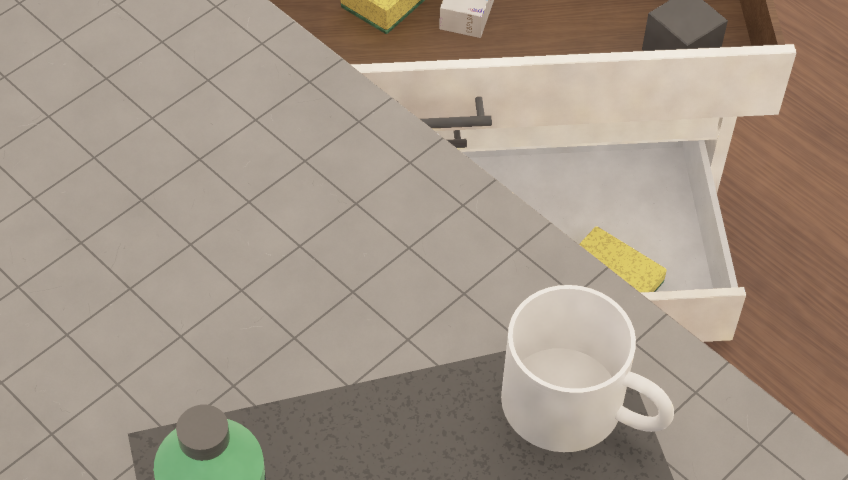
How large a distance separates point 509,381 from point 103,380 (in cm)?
28.2

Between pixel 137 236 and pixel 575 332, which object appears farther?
pixel 137 236

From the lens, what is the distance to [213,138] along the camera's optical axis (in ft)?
4.244

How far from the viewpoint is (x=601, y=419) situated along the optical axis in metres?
1.115

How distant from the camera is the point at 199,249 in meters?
1.232

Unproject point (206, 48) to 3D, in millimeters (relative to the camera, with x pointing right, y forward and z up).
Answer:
(-174, 1348, 153)

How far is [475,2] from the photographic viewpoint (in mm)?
1844

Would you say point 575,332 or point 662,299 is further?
point 662,299

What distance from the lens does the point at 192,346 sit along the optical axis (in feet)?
3.879

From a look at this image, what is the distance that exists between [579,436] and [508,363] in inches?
2.77

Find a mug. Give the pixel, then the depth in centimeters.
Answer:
(574, 357), 117.7 centimeters

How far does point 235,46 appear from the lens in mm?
1350

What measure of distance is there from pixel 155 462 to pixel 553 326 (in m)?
0.299

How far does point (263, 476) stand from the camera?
1.016 m

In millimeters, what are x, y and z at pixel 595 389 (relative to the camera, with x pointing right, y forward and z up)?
(109, 1077, -95)

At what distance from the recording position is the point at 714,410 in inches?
45.67

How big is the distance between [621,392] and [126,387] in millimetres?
338
